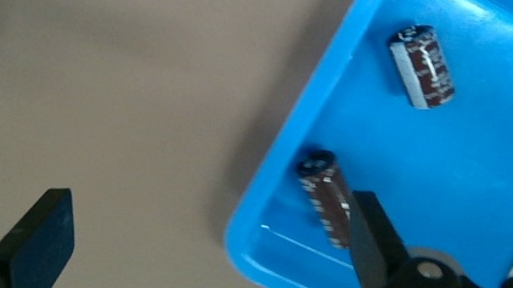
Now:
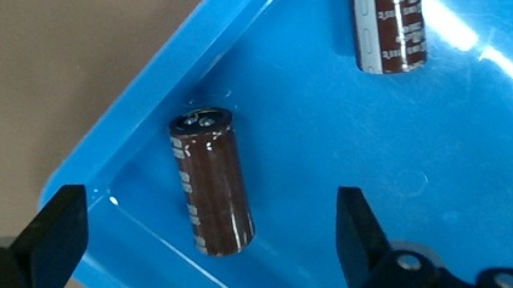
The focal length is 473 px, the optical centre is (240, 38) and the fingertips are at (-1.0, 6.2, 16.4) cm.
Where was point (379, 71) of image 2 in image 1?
[426, 107]
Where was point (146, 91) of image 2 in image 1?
[281, 156]
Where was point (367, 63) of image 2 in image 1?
[416, 103]
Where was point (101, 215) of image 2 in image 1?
[260, 238]
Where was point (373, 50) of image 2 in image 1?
[419, 95]
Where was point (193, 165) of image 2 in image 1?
[320, 194]
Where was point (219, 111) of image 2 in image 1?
[325, 153]
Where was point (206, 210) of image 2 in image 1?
[334, 220]
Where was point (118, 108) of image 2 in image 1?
[265, 171]
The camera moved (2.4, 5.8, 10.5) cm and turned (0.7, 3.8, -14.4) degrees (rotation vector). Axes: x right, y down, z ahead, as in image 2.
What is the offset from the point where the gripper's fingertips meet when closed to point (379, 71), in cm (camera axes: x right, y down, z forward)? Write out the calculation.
Same point in image 1: (426, 107)
Lens distortion: small
With the camera's turn undone = (426, 107) rotated by (-0.7, -3.8, 14.4) degrees = (368, 151)
Parallax in y = 151 − 71 = 80 px
Pixels from centre = 151 − 38 = 113 px
Depth = (focal length × move down − pixels from centre × move ahead) ÷ parallax = (473 × 5.8 − 113 × 10.5) ÷ 80 = (2743.4 − 1186.5) ÷ 80 = 1556.9 ÷ 80 = 19.5 cm
Right of the camera = (x − centre x) × depth ÷ focal length = (379 − 240) × 19.5 ÷ 473 = 5.7 cm
Down from the camera = (y − centre y) × depth ÷ focal length = (71 − 38) × 19.5 ÷ 473 = 1.4 cm
From the fingertips = (right, down, depth) − fingertips = (5.7, 1.4, 19.5) − (-1.0, 6.2, 16.4) = (6.7, -4.8, 3.1) cm
Between the fingers? no
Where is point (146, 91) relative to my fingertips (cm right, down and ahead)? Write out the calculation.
Same point in image 1: (281, 156)
Lens distortion: small
With the camera's turn undone = (281, 156) rotated by (-0.7, -3.8, 14.4) degrees = (219, 165)
Parallax in y = 165 − 91 = 74 px
Pixels from centre = 165 − 38 = 127 px
Depth = (focal length × move down − pixels from centre × move ahead) ÷ parallax = (473 × 5.8 − 127 × 10.5) ÷ 74 = (2743.4 − 1333.5) ÷ 74 = 1409.9 ÷ 74 = 19.1 cm
Right of the camera = (x − centre x) × depth ÷ focal length = (146 − 240) × 19.1 ÷ 473 = -3.8 cm
Down from the camera = (y − centre y) × depth ÷ focal length = (91 − 38) × 19.1 ÷ 473 = 2.1 cm
From the fingertips = (right, down, depth) − fingertips = (-3.8, 2.1, 19.1) − (-1.0, 6.2, 16.4) = (-2.8, -4.1, 2.7) cm
Between the fingers? no
